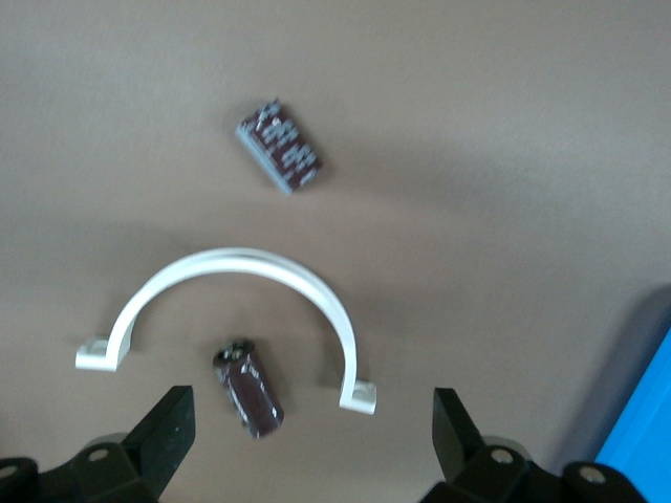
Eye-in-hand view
**Question:** width of the electrolytic capacitor at (250,389)?
Options: 0.7 centimeters | 1.4 centimeters | 2.7 centimeters
**Answer:** 2.7 centimeters

**Question:** I'd like the real length of the electrolytic capacitor at (250,389), please.
Options: 6.6 centimeters | 4.0 centimeters
**Answer:** 6.6 centimeters

**Question:** Where along the depth axis is the electrolytic capacitor at (250,389), counting from the camera?
Options: 27.0 centimeters | 40.0 centimeters
**Answer:** 27.0 centimeters

